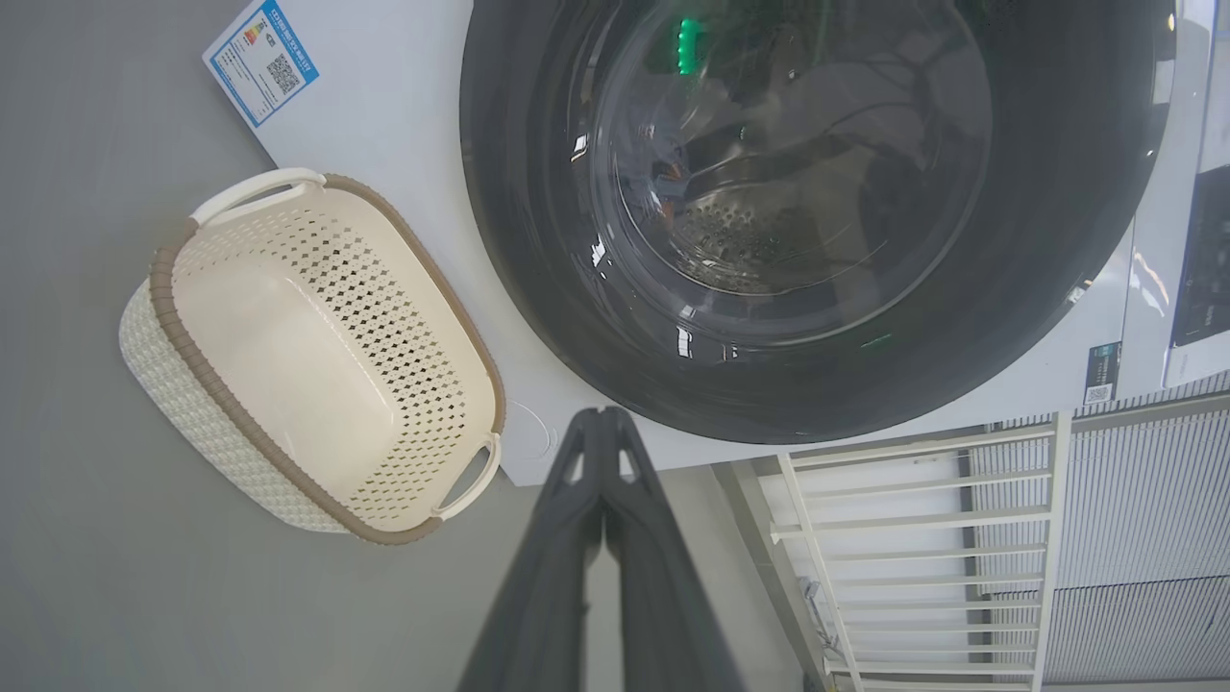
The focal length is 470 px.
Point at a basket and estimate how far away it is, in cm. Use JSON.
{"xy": [309, 358], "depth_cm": 46.4}
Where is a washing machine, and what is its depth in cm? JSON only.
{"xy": [809, 227], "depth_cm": 38.5}
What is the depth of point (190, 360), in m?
0.263
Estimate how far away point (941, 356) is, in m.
0.362
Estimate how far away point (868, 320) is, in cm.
38.3
